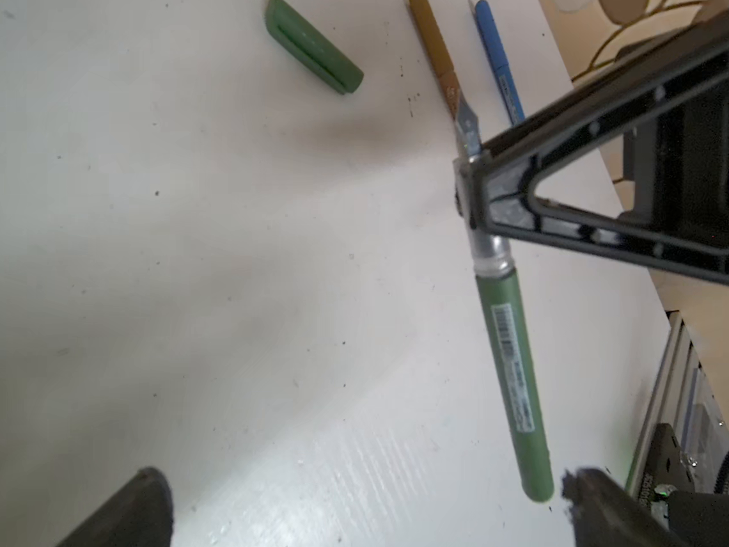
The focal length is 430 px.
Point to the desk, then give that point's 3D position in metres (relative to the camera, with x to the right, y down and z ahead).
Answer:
(27, 200), at (-0.103, -0.021, 0.133)

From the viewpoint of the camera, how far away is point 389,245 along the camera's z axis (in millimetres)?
232

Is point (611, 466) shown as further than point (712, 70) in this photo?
Yes

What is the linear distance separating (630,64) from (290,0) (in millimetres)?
180

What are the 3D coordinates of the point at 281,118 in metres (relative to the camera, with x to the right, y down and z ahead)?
(-0.040, -0.070, 0.204)

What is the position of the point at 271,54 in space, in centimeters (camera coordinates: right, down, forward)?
(-4.6, -10.2, 20.8)

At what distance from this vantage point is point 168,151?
165 mm

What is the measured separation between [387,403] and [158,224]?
0.409 feet

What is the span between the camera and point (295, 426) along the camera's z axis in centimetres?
17.5

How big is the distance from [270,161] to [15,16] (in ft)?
0.316

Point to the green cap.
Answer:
(312, 47)

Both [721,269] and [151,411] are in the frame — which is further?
[151,411]

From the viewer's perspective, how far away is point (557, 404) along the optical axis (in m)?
0.307

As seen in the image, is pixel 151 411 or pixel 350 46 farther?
pixel 350 46

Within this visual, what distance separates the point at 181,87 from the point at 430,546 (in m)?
0.220

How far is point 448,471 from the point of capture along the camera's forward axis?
22.4 cm

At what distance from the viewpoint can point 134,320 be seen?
146 mm

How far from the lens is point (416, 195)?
0.258 metres

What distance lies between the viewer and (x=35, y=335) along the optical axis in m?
0.128
